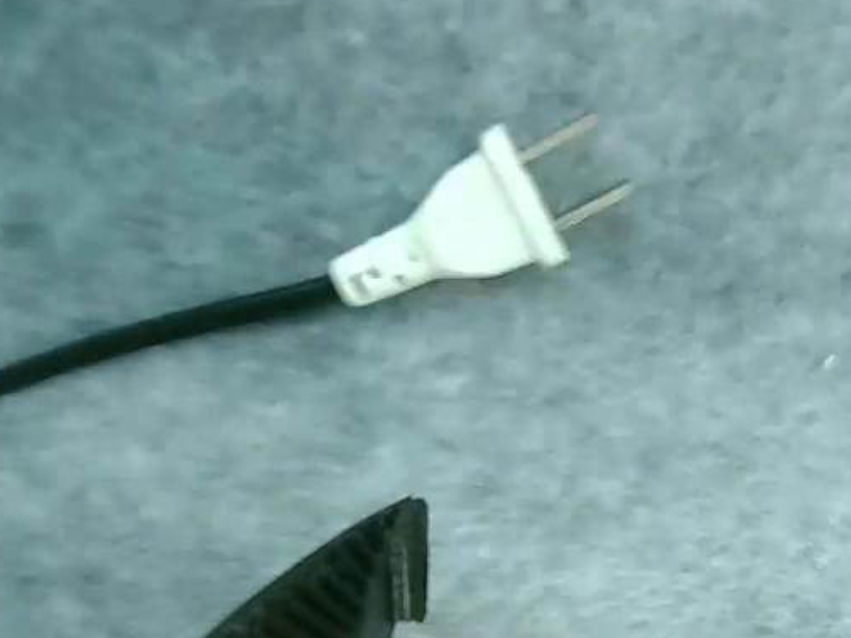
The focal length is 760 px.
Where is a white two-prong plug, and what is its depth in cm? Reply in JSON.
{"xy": [483, 223], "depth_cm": 12.6}
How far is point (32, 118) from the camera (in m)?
0.13
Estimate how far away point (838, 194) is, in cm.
13.1
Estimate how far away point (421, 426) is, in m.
0.15
